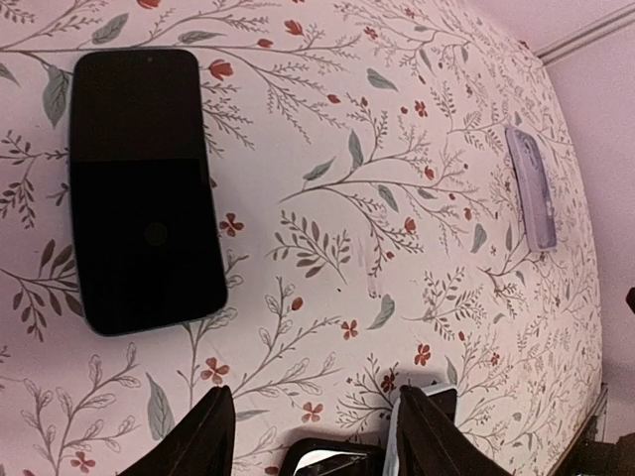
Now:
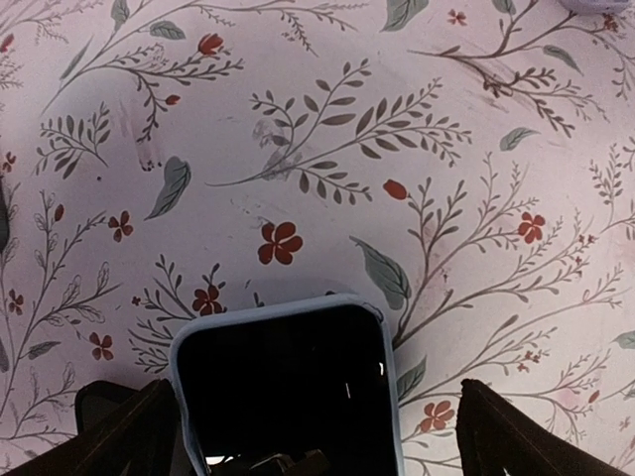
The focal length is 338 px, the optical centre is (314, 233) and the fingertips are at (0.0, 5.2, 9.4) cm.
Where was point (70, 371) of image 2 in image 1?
[271, 434]
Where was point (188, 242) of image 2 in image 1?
[386, 347]
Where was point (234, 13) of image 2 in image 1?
[421, 209]
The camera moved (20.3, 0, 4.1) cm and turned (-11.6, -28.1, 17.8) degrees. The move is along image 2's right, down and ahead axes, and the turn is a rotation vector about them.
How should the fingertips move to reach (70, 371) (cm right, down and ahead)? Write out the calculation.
In image 1: (271, 434)
Lens distortion: too large to triangulate
Depth ≈ 12.3 cm
Right of the camera ≈ -11.6 cm
Down from the camera ≈ 6.6 cm
Offset = (right, down, depth) − fingertips = (-11.6, 6.6, 12.3) − (0.0, 5.2, 9.4) = (-11.6, 1.4, 2.9) cm
Between the fingers? no
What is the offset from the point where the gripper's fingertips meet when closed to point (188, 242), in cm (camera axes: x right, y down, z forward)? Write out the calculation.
In image 1: (386, 347)
Lens distortion: small
Without the rotation = (386, 347) rotated by (11.6, 28.1, -17.8) degrees = (620, 233)
Disparity in x = 620 − 188 = 432 px
Pixels from centre = 620 − 314 = 306 px
Depth = (focal length × move right − pixels from centre × move ahead) ÷ disparity = (338 × 20.3 − 306 × 4.1) ÷ 432 = (6861.4 − 1254.6) ÷ 432 = 5606.8 ÷ 432 = 13.0 cm
Right of the camera ≈ -5.1 cm
Down from the camera ≈ 0.4 cm
Offset = (right, down, depth) − fingertips = (-5.1, 0.4, 13.0) − (0.0, 5.2, 9.4) = (-5.1, -4.8, 3.6) cm
Between the fingers? no
